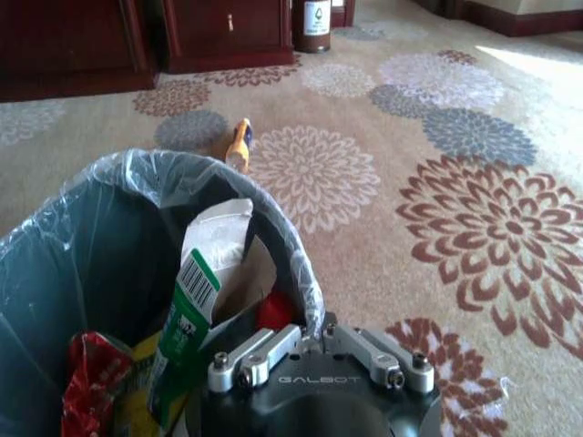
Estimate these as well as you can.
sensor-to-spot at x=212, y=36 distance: 1.35 meters
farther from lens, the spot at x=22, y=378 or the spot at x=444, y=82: The spot at x=444, y=82
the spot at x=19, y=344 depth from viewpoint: 0.19 meters
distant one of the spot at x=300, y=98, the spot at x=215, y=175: The spot at x=300, y=98
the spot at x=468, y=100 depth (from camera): 1.21 meters
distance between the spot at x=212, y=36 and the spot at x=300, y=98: 0.50 meters
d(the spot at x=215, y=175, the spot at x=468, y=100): 1.30 meters
